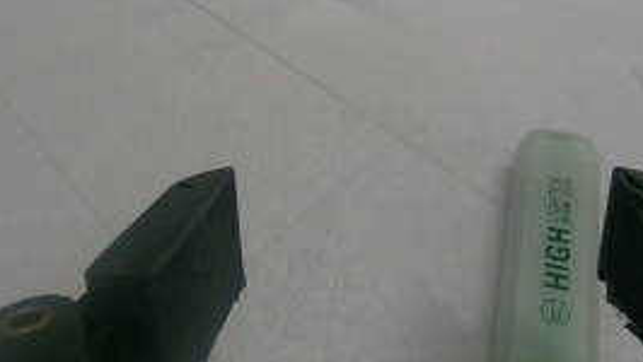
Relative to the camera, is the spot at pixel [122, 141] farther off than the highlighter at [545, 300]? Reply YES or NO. YES
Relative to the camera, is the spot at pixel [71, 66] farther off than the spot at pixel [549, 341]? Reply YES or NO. YES
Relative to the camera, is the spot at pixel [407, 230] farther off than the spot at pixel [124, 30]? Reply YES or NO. NO
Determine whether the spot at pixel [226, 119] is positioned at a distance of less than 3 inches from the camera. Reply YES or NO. NO
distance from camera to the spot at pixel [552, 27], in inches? 8.5 inches
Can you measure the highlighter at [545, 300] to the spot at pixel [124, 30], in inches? 8.4 inches
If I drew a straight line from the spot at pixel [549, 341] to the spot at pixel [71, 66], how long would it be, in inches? 8.5 inches
